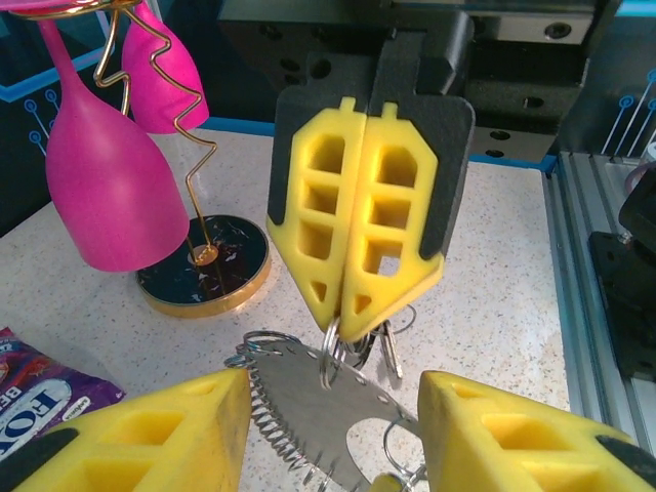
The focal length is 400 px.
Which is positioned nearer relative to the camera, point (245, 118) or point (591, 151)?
point (591, 151)

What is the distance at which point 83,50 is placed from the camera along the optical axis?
62.7 cm

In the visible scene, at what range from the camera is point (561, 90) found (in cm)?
10.9

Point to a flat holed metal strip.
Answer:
(308, 405)

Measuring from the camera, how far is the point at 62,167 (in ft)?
0.78

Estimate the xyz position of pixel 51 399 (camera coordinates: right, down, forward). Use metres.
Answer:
(-0.235, 0.131, 0.336)

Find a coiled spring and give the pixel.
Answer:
(254, 410)

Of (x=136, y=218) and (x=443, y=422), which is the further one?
(x=136, y=218)

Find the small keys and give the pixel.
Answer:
(390, 347)

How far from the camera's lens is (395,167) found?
0.11m

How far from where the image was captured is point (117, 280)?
18.59 inches

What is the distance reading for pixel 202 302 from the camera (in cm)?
41.7

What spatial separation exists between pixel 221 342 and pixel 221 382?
0.34 meters

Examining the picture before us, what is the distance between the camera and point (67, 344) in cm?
40.7

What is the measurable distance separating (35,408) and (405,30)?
39.7 cm

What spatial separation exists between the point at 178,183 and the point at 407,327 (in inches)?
16.67

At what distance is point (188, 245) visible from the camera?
0.48 m

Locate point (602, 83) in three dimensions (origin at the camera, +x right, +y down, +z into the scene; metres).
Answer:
(0.395, -0.233, 0.568)

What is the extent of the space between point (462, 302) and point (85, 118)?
0.37 m

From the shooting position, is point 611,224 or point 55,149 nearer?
point 55,149
